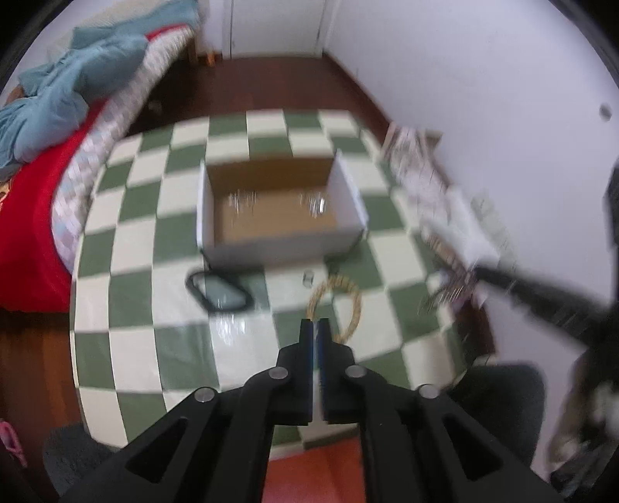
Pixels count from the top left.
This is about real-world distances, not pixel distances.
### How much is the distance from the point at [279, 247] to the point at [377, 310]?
Roughly 14.9 cm in a straight line.

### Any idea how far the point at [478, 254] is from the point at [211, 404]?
Roughly 74.4 cm in a straight line.

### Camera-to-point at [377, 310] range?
Roughly 29.6 cm.

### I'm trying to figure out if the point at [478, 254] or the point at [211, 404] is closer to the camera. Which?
The point at [211, 404] is closer to the camera.

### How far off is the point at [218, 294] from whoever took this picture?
Maybe 27.0 cm.

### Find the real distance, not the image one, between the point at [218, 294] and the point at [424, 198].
About 70.0 cm apart.

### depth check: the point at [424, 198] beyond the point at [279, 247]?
yes

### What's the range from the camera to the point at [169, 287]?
Close to 26.1 cm.

